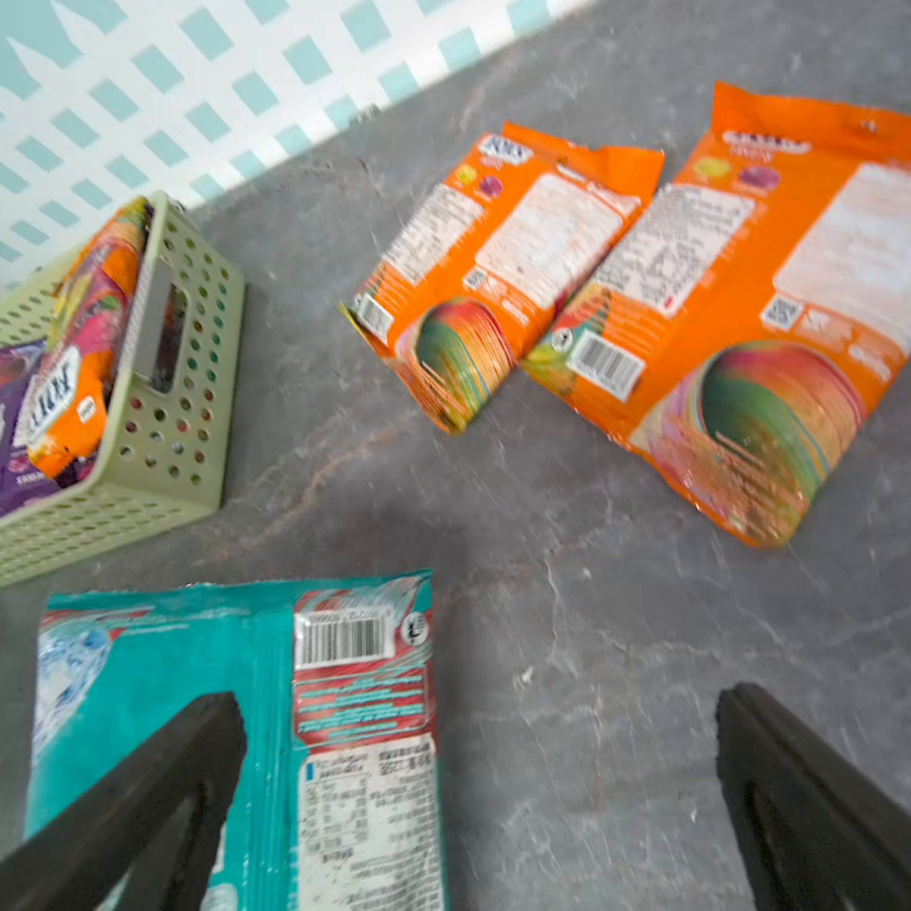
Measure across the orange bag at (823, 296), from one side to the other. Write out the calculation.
Physical span ≈ 12.8 cm
Edge pixels: (674, 180), (906, 361)
Span in the image = √((906 - 674)² + (361 - 180)²) = 294 px
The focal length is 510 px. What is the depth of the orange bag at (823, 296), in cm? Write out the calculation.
Distance = focal length × physical span / span in the image = 510 × 12.8 / 294 = 22.2 cm
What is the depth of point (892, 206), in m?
0.20
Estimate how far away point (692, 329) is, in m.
0.22
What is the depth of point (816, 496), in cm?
19.8
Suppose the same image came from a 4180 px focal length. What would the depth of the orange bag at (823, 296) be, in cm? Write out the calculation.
Distance = focal length × physical span / span in the image = 4180 × 12.8 / 294 = 182.0 cm
